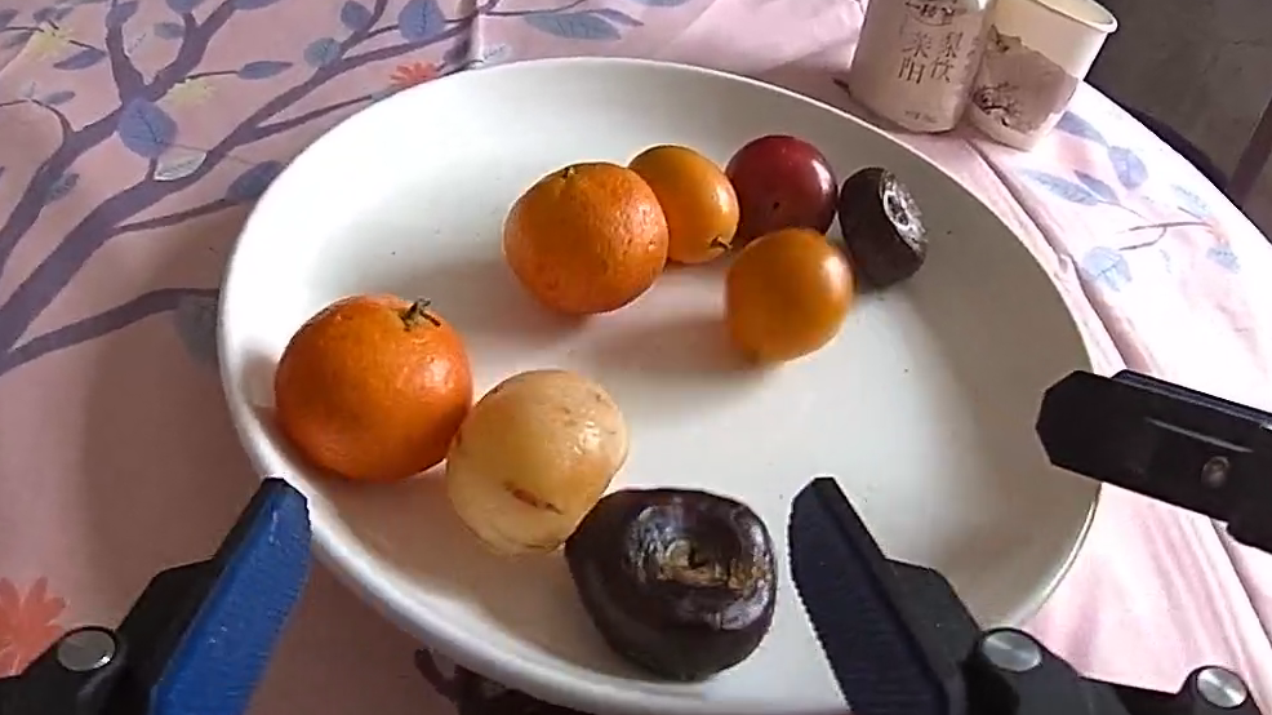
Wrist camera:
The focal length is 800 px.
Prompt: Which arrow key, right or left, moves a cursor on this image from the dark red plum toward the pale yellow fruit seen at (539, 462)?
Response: left

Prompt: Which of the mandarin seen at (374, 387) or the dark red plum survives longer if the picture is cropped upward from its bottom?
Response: the dark red plum

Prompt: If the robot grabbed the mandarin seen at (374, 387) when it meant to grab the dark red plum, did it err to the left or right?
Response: left

